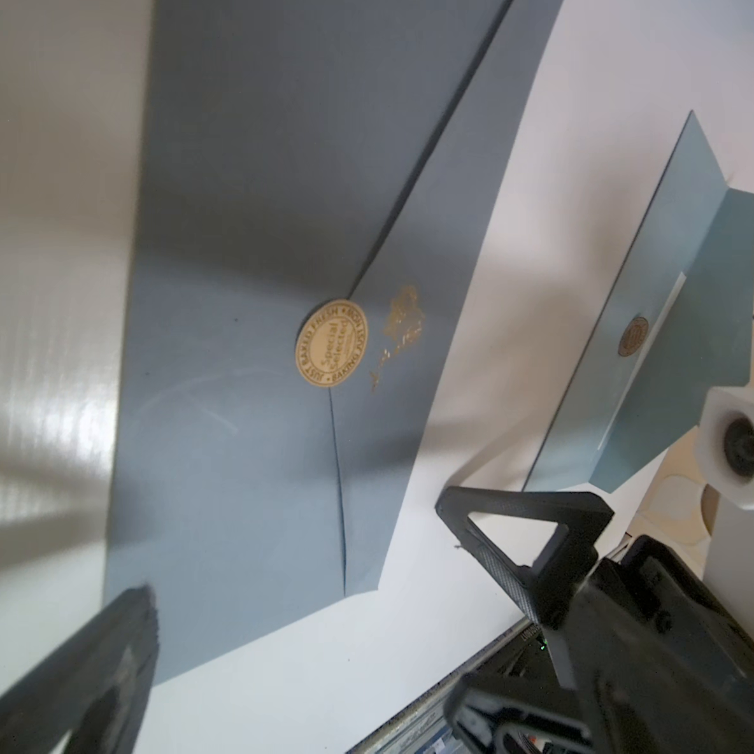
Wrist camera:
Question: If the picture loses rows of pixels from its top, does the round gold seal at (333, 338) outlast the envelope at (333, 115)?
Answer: yes

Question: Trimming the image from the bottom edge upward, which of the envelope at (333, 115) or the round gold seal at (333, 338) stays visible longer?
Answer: the envelope

